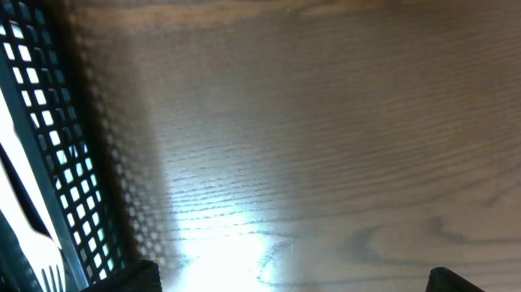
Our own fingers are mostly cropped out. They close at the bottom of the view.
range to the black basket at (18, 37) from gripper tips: 0.198 m.
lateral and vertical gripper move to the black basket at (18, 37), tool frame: 0.148 m left, 0.064 m up.
